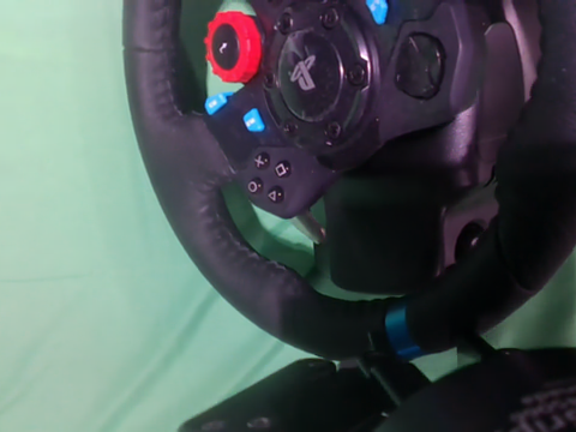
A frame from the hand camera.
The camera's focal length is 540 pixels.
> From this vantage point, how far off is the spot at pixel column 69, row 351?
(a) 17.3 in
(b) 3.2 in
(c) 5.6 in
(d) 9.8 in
(a) 17.3 in
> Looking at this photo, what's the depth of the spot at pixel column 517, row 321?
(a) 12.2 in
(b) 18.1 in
(b) 18.1 in
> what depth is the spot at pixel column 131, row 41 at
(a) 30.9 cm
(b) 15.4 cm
(a) 30.9 cm
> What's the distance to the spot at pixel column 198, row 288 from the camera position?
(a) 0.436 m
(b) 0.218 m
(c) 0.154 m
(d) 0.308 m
(a) 0.436 m
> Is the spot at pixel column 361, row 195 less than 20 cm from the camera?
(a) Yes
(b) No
(b) No
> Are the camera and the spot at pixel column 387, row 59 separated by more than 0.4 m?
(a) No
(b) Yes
(a) No
